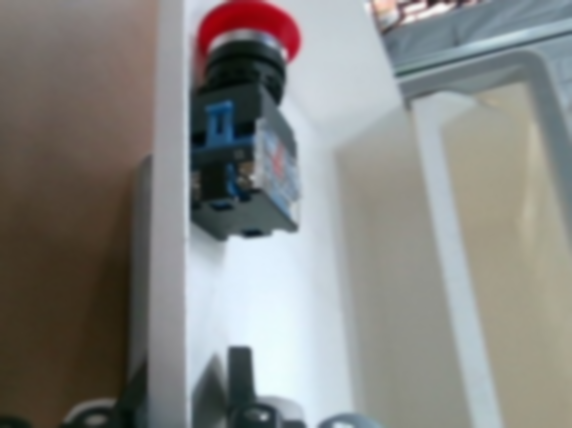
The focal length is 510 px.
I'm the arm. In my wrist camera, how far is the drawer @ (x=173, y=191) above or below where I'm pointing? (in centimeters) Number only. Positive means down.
-6.2
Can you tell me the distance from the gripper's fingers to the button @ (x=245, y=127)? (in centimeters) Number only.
8.2
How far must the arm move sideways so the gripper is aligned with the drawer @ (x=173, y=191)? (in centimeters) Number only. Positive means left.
0.6
